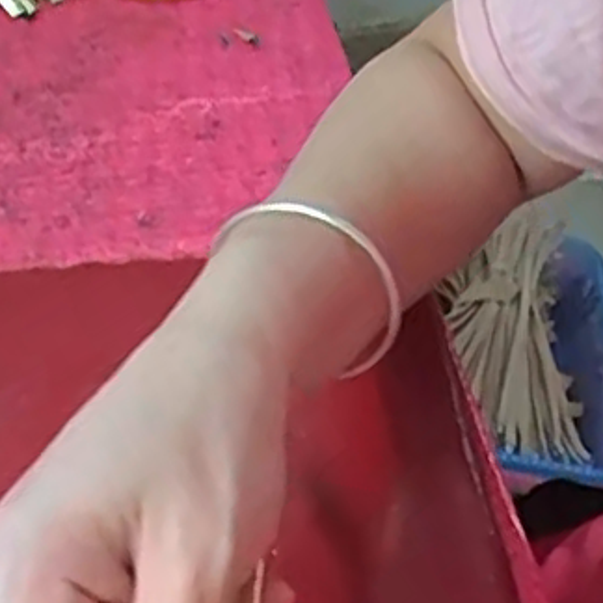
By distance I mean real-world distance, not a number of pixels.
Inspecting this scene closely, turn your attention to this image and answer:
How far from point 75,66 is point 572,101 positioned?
33.0 cm

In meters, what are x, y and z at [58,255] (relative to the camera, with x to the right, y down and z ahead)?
(-0.107, -0.020, 0.462)

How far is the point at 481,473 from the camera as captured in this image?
346mm

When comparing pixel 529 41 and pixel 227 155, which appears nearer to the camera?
pixel 529 41

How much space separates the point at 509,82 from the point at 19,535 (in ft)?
0.721

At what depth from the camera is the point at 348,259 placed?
289 millimetres

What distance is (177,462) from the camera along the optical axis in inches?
8.03

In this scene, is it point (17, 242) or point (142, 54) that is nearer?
point (17, 242)

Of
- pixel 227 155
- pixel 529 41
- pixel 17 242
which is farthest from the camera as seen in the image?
pixel 227 155

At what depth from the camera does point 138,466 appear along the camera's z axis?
203mm

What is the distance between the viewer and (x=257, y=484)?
0.711ft

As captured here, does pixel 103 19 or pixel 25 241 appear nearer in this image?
pixel 25 241

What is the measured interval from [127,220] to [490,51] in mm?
206

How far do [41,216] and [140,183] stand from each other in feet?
0.163

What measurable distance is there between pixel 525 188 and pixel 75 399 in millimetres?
183

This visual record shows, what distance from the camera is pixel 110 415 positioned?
0.211 metres

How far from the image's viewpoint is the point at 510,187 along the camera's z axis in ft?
1.249

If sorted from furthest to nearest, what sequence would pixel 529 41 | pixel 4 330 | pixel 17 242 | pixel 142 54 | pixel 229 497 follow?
pixel 142 54 → pixel 17 242 → pixel 4 330 → pixel 529 41 → pixel 229 497

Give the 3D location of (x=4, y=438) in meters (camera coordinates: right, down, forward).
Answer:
(-0.104, 0.048, 0.370)

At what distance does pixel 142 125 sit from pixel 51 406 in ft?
0.655

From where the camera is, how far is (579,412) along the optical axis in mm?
1183

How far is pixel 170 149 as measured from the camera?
1.713ft

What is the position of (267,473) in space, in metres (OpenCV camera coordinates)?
(-0.007, 0.036, 0.220)
